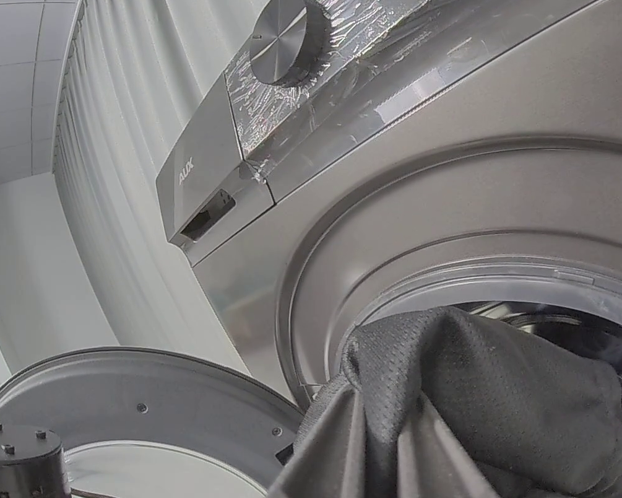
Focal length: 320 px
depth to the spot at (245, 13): 852 millimetres
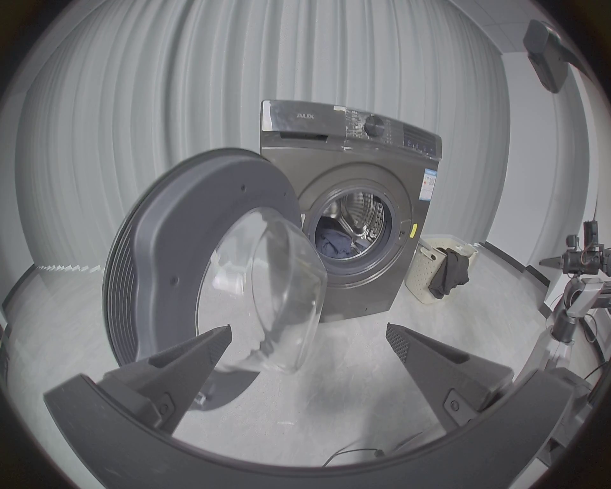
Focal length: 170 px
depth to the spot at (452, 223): 1349 millimetres
